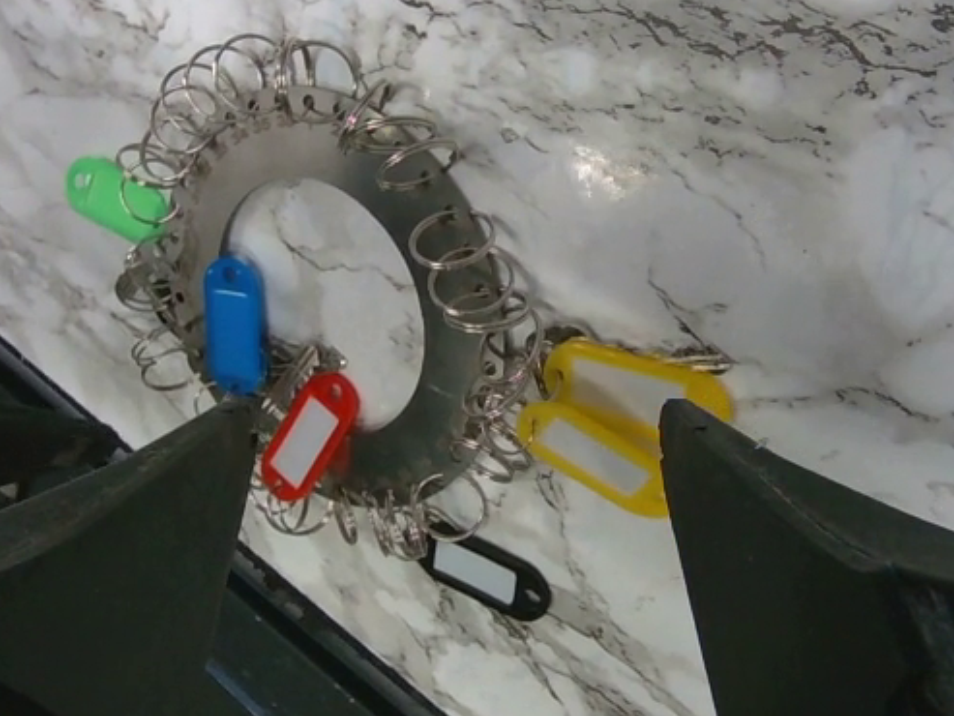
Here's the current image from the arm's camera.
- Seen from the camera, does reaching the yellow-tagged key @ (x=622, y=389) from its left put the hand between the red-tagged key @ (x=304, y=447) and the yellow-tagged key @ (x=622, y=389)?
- yes
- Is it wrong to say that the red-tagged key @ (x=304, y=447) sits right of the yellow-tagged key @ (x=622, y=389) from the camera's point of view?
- yes
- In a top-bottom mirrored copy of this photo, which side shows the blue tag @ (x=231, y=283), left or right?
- left
